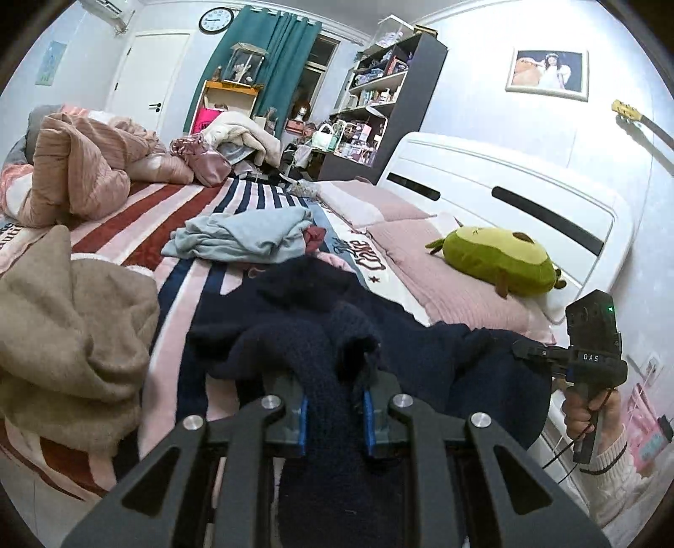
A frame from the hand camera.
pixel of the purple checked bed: not found
the striped bed at <138, 219> range from camera: 519 mm
